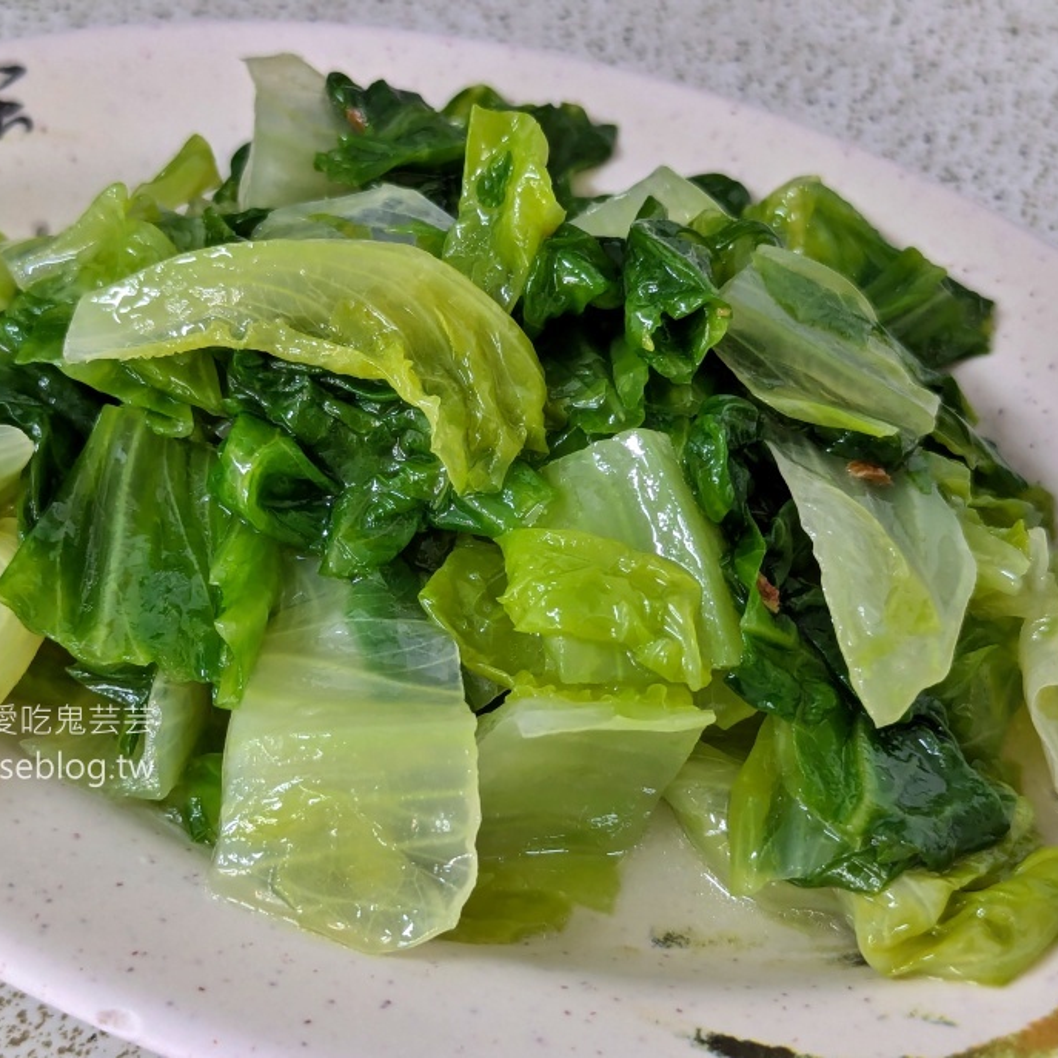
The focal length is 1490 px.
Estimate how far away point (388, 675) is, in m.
0.212
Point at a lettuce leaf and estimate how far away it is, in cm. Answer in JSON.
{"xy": [342, 333], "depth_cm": 21.1}
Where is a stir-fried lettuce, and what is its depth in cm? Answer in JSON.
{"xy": [479, 541], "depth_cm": 22.5}
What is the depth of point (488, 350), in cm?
21.9
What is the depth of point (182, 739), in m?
0.221
